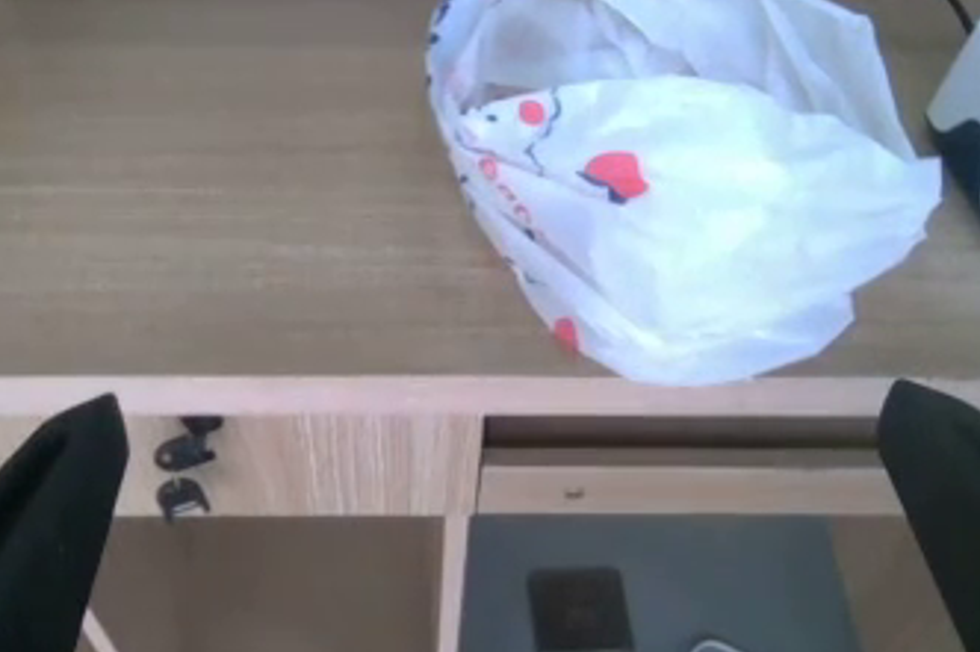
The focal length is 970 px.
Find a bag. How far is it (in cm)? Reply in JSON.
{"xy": [698, 184], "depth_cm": 37.1}
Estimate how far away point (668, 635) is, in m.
1.099
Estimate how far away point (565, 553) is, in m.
1.155
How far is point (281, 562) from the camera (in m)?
1.016
